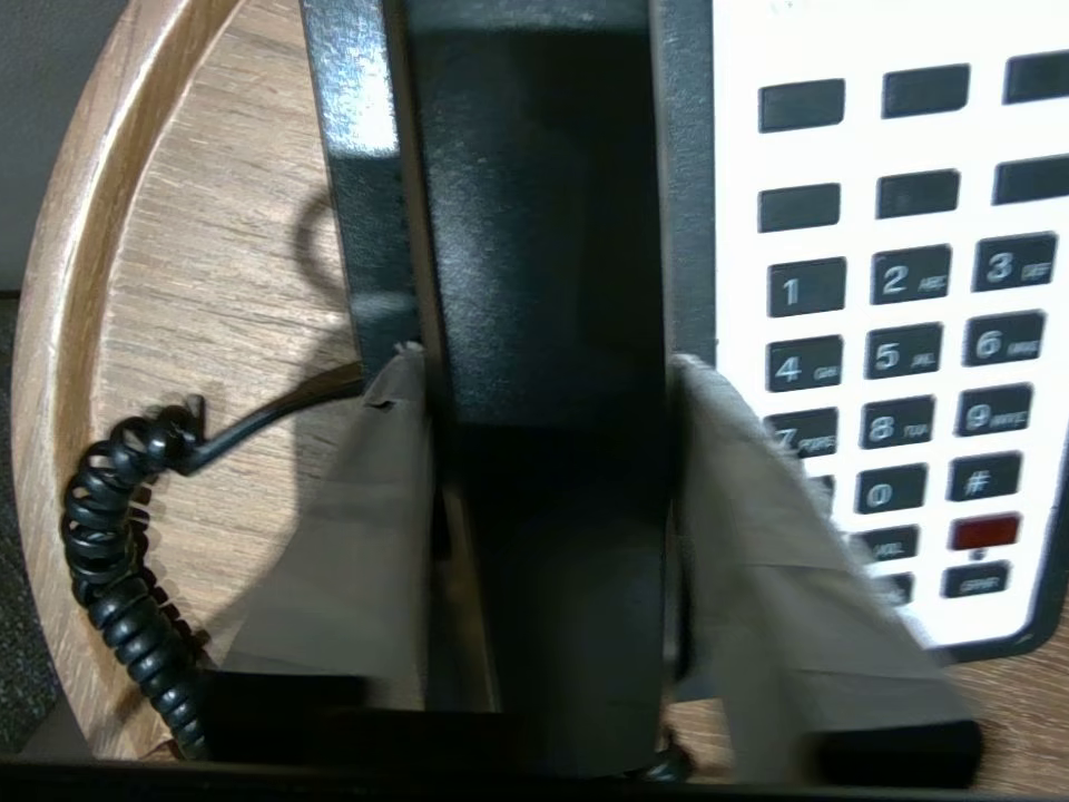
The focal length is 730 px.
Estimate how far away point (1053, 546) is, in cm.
18.1
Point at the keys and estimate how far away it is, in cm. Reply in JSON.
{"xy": [914, 279], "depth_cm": 15.7}
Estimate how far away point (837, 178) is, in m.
0.150
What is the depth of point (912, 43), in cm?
14.3
